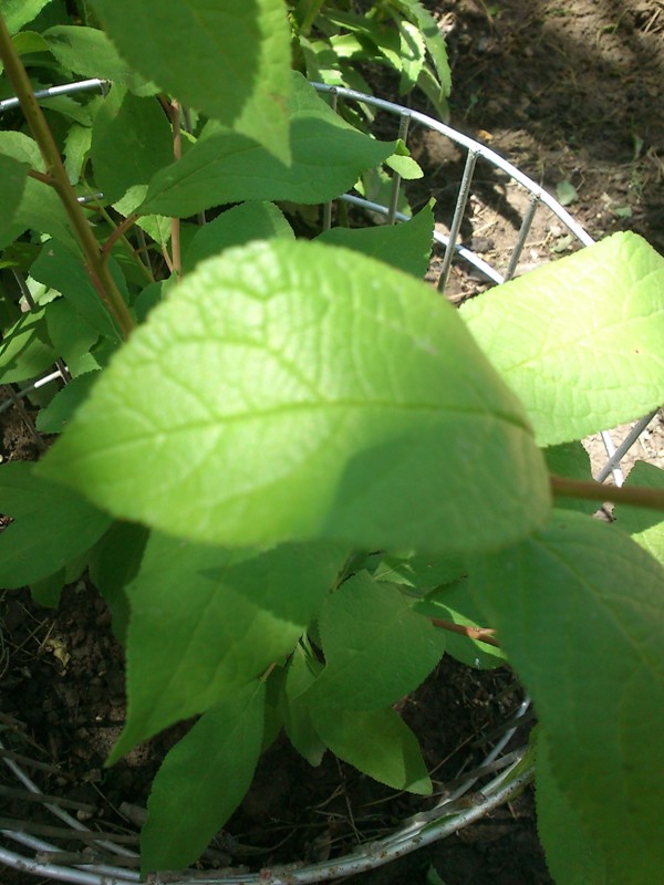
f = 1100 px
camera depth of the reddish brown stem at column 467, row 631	16 inches
